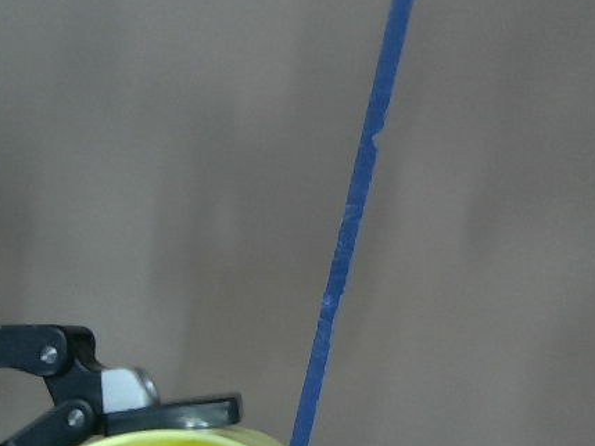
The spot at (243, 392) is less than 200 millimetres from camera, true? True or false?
False
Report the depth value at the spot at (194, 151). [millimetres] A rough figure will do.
Approximately 345 millimetres
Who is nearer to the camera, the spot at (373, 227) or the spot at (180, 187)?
The spot at (373, 227)
